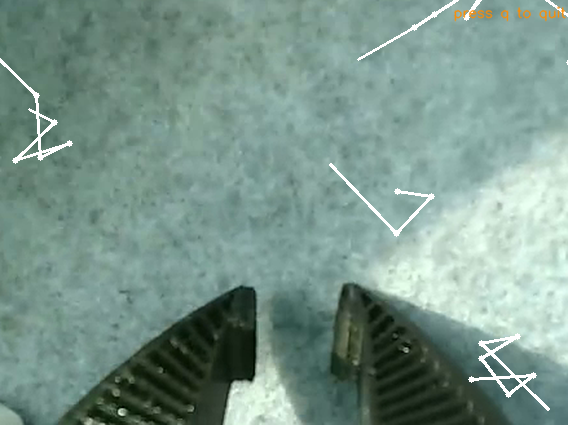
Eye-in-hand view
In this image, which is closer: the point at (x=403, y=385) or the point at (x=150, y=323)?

The point at (x=403, y=385), by the look of it.

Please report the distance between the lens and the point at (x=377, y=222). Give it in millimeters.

Roughly 120 mm from the viewpoint.

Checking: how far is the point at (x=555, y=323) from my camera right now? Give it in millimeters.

Depth: 113 mm.

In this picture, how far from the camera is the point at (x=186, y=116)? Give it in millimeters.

About 128 mm.

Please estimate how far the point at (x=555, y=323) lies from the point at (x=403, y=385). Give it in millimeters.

It comes to 38 mm.

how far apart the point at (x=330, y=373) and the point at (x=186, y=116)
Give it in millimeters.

roughly 64 mm

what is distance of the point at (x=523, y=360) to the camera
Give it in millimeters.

About 115 mm.

